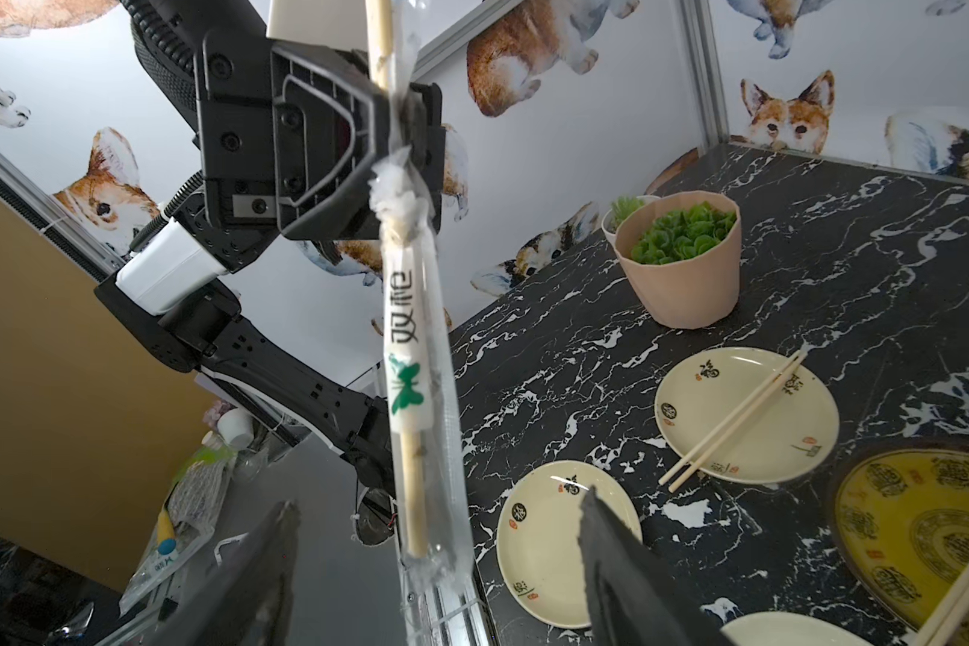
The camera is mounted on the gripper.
> Break down the path from the hand to the small plate at 538,529 into its three gripper-frame parts. In inches, please. Digits only. Positive means right and down and forward.
[4.2, 13.2, 9.0]
> gripper to the yellow plate at 895,493: go left or go right?
right
> How much reach is still needed along the approach axis to get level with the yellow plate at 895,493, in inches? Digits only.
6.3
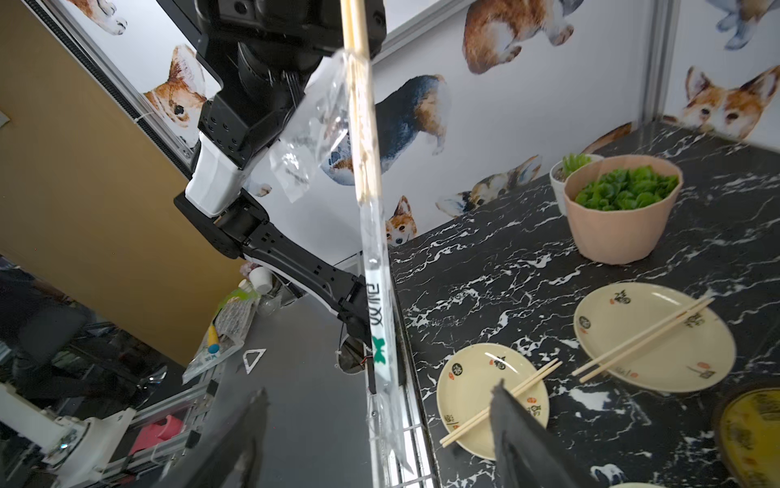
> gripper to the cream plate at 477,367: go left or go right?
right
> How much reach is still needed along the approach axis to get level with the cream plate at 477,367, in inches? Digits only.
9.9
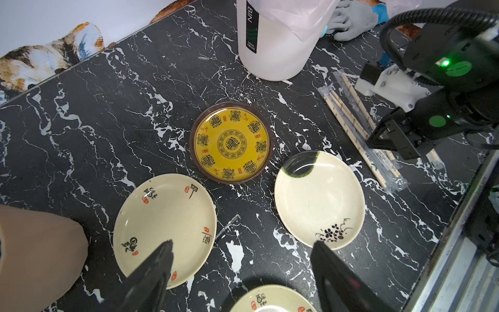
> gripper to the yellow dish at 231,142: go left or go right?
left
> How much reach is still needed along the approach axis to get level with the yellow dish at 231,142, in inches? Digits only.
9.1
